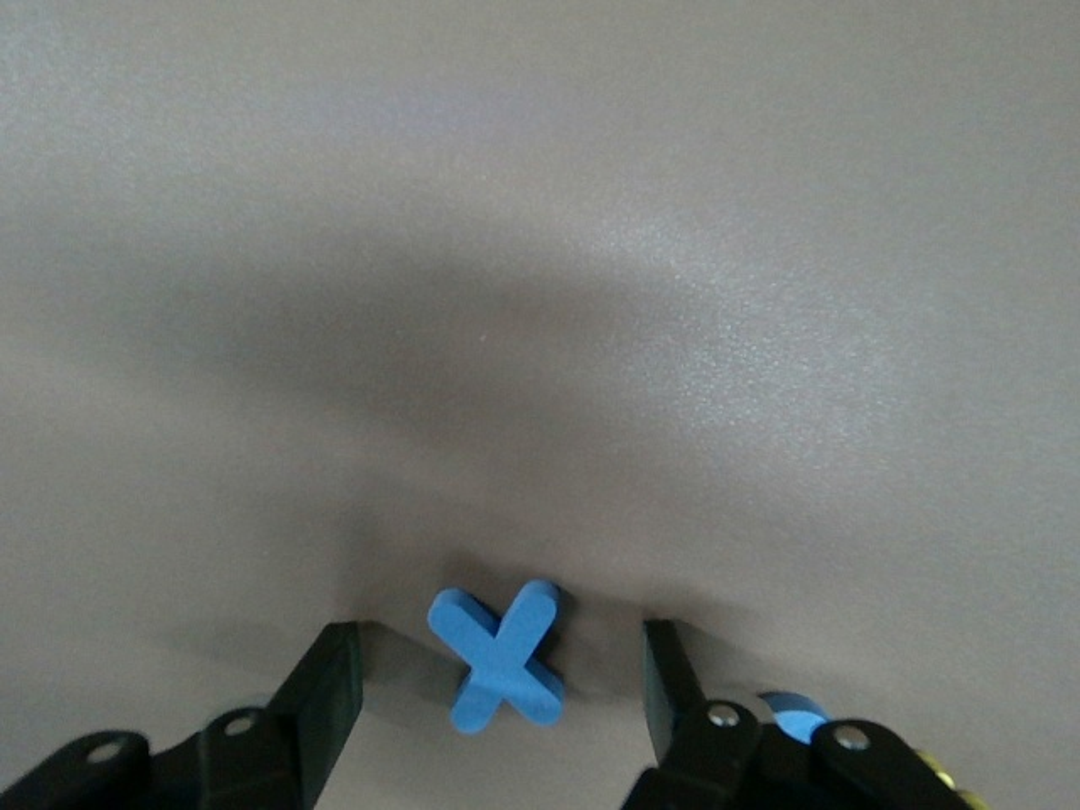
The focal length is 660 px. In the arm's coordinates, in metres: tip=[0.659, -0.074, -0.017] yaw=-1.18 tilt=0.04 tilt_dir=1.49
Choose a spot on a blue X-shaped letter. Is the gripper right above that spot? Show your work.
Blue X-shaped letter: pixel (496, 648)
Spot straight below the gripper: (500, 645)
Error right in the image: about 0.001 m
Error up in the image: about 0.008 m
Image right, in the arm's axes = (cos(yaw), sin(yaw)) = (cos(-1.18), sin(-1.18)) = (0.381, -0.925)
Image up, in the arm's axes = (-sin(yaw), cos(yaw)) = (0.925, 0.381)
Move = error right * image right + error up * image up = 0.001 * (0.381, -0.925) + 0.008 * (0.925, 0.381) = (0.008, 0.002) m
Target = tip + move = (0.659, -0.074) + (0.008, 0.002) = (0.667, -0.072) m
Distance to move = sqrt(0.008^2 + 0.002^2) = 0.008 m
Lined up (within 0.02 m)? 0.008 < 0.02, so yes
